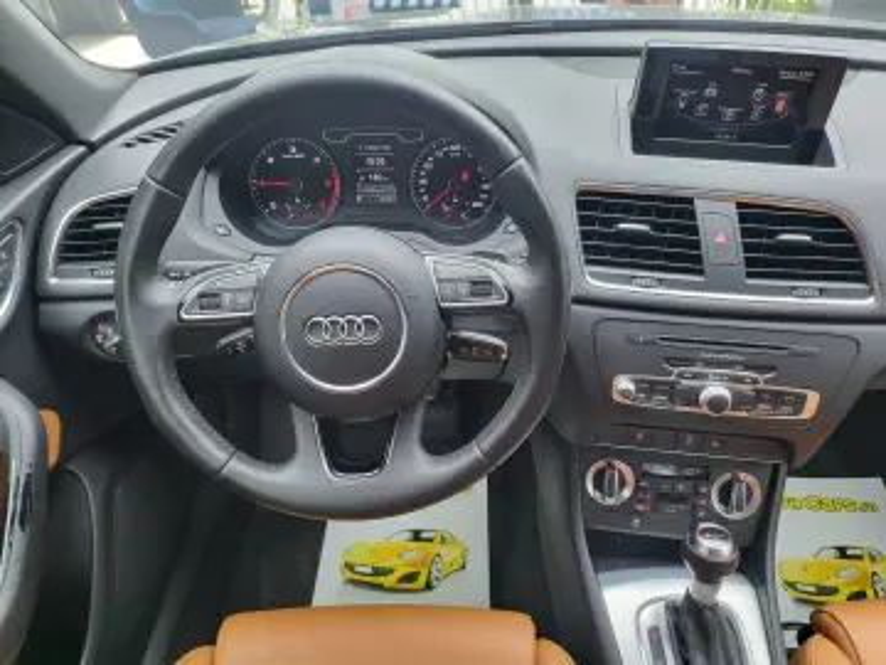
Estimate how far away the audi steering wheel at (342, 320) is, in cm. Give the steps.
Edge pixels: (115, 291), (569, 291)
Physical span ≈ 39.2 cm
Apparent span = 569 − 115 = 454 px
Focal length ≈ 610 px
Distance from the camera = focal length × physical span / apparent span = 610 × 39.2 / 454 = 52.7 cm
